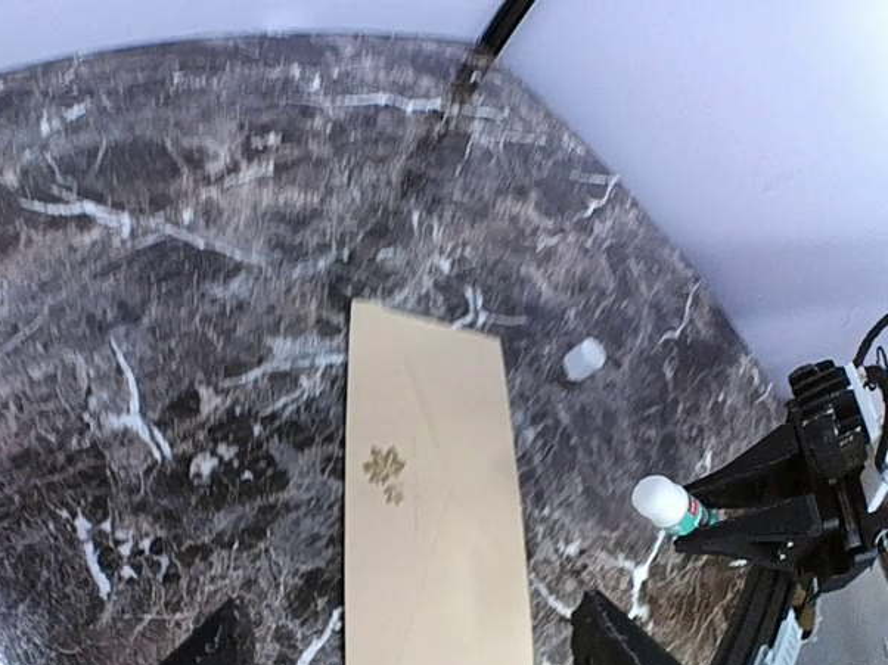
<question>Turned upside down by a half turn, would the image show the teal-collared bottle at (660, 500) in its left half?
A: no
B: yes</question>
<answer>B</answer>
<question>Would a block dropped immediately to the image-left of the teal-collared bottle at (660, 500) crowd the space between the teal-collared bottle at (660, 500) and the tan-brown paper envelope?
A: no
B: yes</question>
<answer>B</answer>
